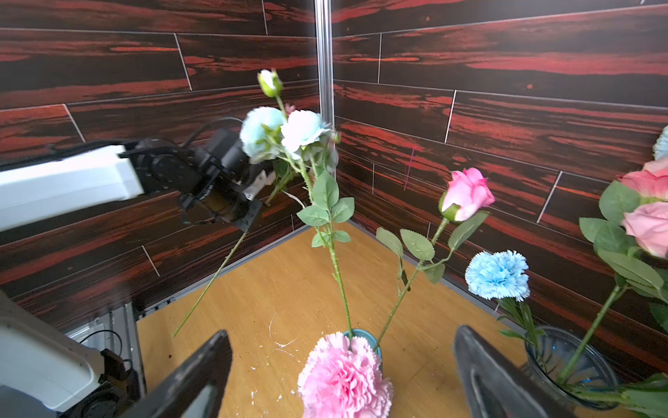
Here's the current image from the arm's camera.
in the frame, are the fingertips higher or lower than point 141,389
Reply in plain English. In the frame, the fingertips appear higher than point 141,389.
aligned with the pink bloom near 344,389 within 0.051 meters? no
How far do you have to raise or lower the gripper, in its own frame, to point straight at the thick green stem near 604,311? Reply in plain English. It's 0.170 meters down.
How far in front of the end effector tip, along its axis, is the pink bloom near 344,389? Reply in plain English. 0.040 meters forward.
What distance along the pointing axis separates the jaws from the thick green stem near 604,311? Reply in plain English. 0.163 meters along the approach axis.
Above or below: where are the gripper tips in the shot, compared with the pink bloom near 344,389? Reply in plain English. In the shot, the gripper tips are above the pink bloom near 344,389.
